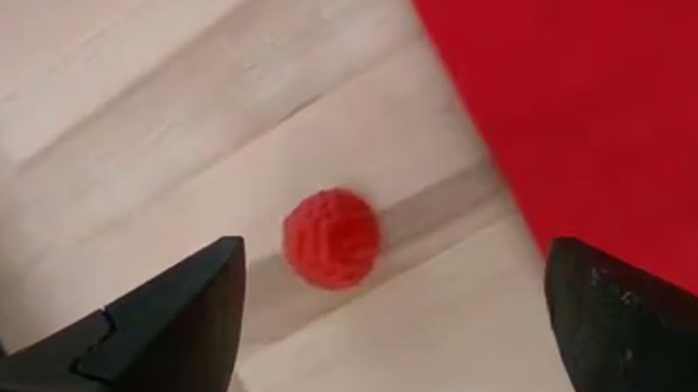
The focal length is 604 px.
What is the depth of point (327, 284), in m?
0.133
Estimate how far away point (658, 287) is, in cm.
8.4
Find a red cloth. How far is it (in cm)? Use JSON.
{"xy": [695, 43], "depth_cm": 12.9}
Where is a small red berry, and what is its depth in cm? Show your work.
Location: (332, 238)
Opposite edges: (332, 188), (332, 290)
Span in pixels = 290 - 188 = 102 px
True span ≈ 2.2 cm
Distance from the camera = focal length * true span / span in pixels = 604 * 2.2 / 102 = 13.0 cm
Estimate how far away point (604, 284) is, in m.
0.085
